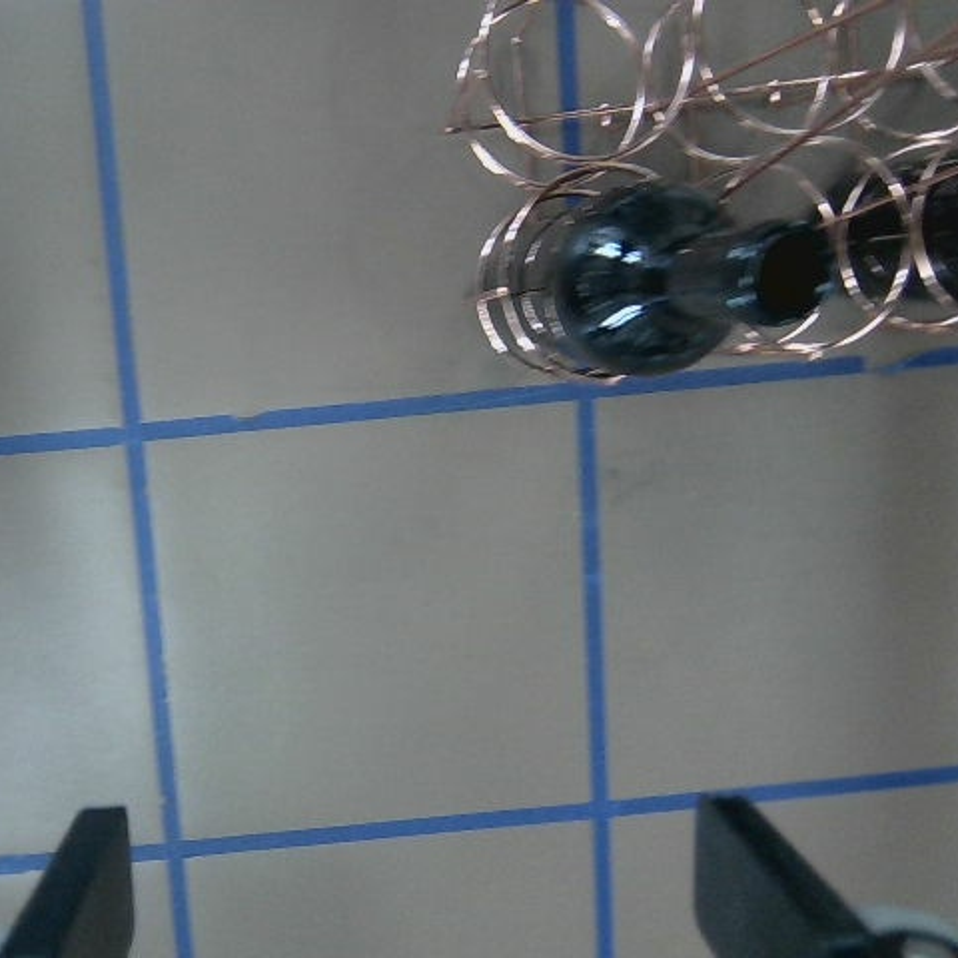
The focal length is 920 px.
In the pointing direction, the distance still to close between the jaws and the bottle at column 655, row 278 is 15.4 centimeters.
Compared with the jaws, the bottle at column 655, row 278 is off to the right.
